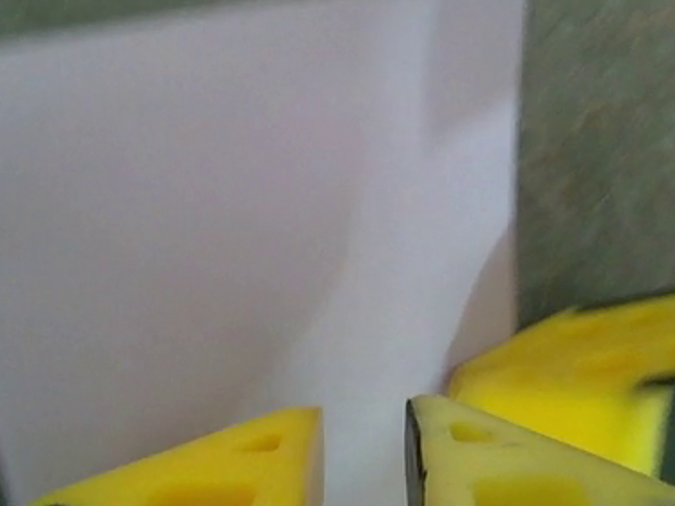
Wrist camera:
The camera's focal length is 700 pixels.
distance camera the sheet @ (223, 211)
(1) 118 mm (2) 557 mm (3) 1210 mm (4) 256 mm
(1)
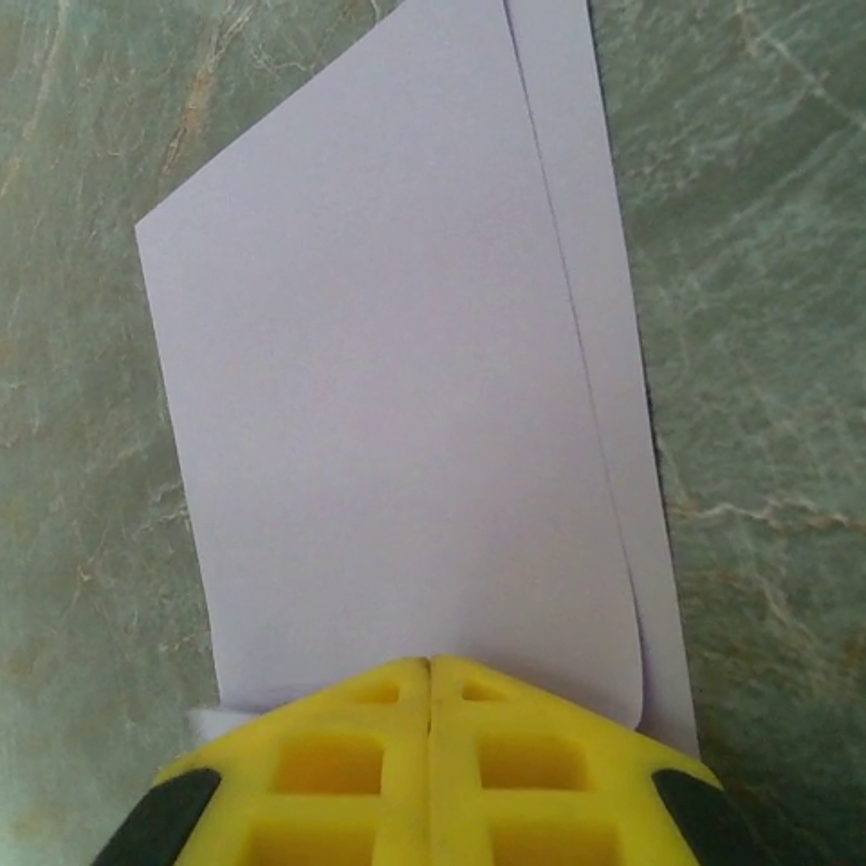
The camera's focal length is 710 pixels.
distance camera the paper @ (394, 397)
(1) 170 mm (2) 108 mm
(2)
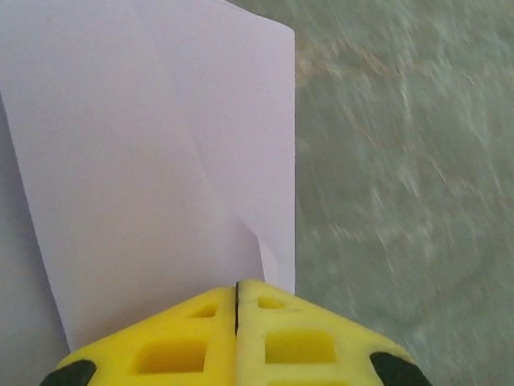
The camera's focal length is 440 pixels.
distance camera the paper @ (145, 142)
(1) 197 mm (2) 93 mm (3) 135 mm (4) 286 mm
(2)
